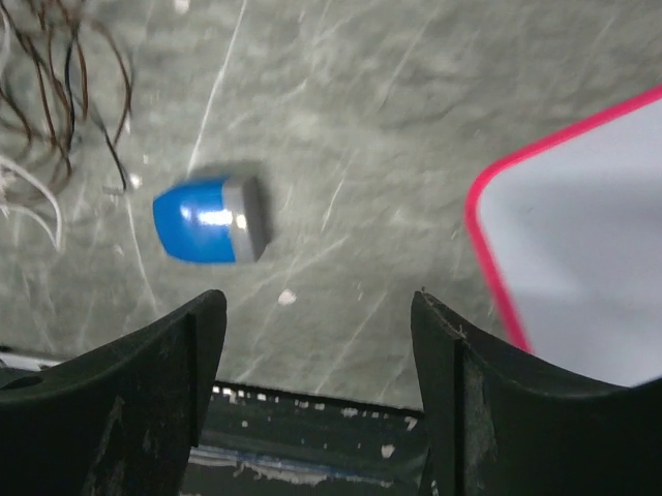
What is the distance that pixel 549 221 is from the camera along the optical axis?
225 mm

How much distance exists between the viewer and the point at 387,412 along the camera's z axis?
11.71 inches

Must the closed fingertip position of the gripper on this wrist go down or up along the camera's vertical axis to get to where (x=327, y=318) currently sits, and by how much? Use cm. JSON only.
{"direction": "down", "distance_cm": 2.4}

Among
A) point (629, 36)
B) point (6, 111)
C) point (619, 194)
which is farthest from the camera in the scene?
point (6, 111)

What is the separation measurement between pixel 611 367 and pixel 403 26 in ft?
0.73

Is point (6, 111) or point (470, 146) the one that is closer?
point (470, 146)

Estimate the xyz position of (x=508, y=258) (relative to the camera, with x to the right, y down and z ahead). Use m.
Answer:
(0.094, 0.006, 0.237)

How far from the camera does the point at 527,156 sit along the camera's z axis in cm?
21.3

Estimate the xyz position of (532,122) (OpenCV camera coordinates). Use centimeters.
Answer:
(9.3, -5.8, 20.6)

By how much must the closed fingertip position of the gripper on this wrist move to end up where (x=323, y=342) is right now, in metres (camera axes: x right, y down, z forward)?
(0.000, 0.040, 0.127)

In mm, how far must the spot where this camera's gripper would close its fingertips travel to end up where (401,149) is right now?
104

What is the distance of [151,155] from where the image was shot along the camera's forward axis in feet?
0.78

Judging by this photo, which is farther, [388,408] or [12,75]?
[388,408]

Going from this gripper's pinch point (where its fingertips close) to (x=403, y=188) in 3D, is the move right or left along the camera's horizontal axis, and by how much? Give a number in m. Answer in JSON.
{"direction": "right", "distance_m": 0.041}

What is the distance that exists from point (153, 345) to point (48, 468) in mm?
36

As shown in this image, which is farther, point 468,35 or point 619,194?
point 619,194

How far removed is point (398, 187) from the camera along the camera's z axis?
0.23 m

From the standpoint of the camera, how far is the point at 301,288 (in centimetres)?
26.2

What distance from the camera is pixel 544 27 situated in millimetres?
189

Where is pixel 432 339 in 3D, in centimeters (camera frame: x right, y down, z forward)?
(2.6, 2.3, 11.5)

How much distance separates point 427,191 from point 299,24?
0.326ft

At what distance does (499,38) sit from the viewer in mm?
193

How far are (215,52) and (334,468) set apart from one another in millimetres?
281

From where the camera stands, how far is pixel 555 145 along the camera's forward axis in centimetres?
20.9

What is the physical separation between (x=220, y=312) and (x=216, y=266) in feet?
0.40

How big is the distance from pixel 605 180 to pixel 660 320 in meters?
0.09

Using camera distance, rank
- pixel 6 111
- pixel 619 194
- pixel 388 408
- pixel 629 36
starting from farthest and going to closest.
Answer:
pixel 388 408 > pixel 6 111 > pixel 619 194 > pixel 629 36
